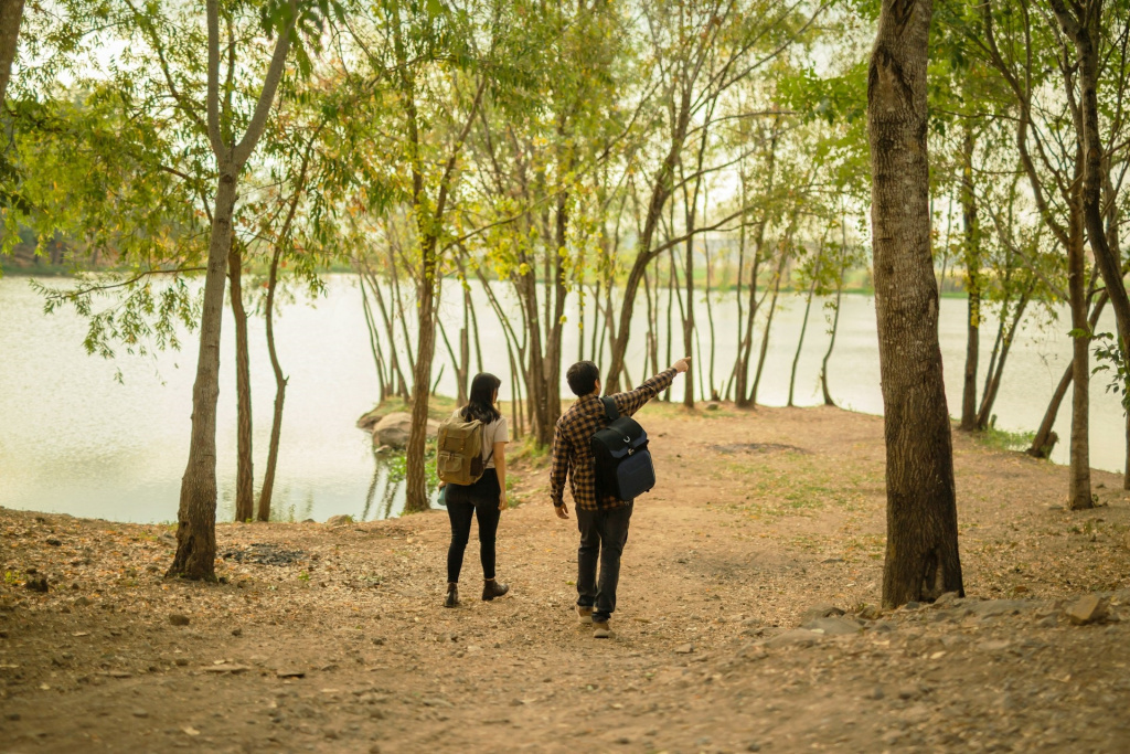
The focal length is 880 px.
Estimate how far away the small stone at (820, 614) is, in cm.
566.8
